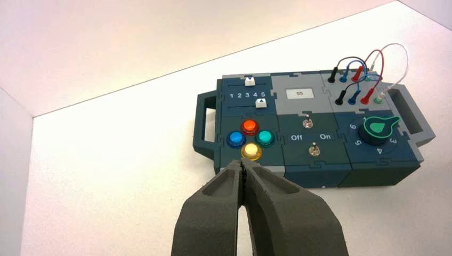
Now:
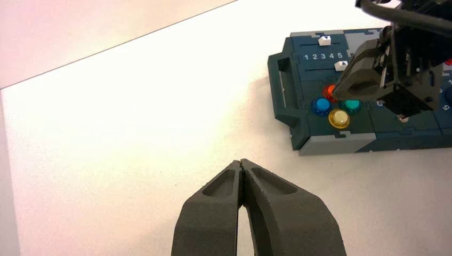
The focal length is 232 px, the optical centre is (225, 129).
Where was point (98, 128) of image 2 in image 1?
[115, 154]
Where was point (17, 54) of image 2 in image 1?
[54, 86]
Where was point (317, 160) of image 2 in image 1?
[332, 192]
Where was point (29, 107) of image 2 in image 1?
[55, 133]
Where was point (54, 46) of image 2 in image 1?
[86, 80]
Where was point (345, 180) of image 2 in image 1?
[364, 213]
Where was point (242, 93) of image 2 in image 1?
hidden
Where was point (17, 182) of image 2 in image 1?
[31, 203]
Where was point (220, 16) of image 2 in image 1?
[235, 59]
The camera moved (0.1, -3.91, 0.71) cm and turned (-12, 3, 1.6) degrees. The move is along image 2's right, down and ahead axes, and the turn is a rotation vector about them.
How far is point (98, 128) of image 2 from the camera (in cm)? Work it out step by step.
In image 1: (115, 154)
Lens distortion: small
Corrected for the turn = (115, 154) rotated by (12, -3, -1.6) degrees = (100, 109)
Shift in y = 109 − 128 = -19 px
Pixels from centre = 109 − 129 = -20 px
Depth = (focal length × move down − pixels from centre × move ahead) ÷ shift = (232 × (-3.91) − (-20) × 0.71) ÷ (-19) = (-907.12 − (-14.2)) ÷ (-19) = -892.92 ÷ (-19) = 47.0 cm
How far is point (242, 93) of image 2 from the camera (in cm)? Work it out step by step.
In image 1: hidden, so can't triangulate
Depth ≈ 48.9 cm
